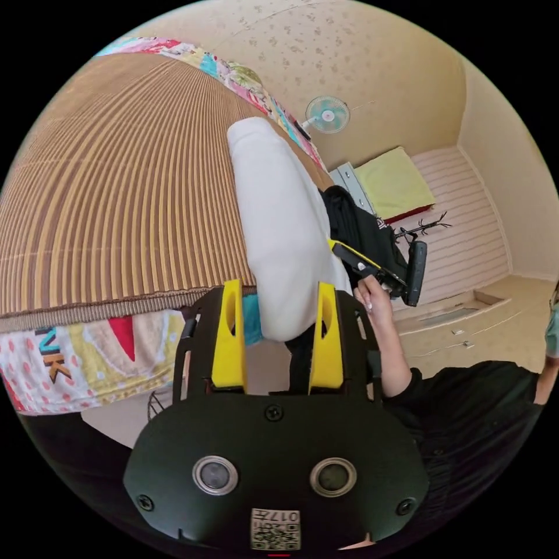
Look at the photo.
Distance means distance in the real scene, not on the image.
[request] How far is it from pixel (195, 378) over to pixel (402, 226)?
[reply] 2.90 m
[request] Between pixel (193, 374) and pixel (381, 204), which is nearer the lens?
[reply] pixel (193, 374)
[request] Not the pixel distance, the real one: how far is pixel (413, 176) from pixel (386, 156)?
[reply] 0.52 m
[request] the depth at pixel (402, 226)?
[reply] 2.05 m
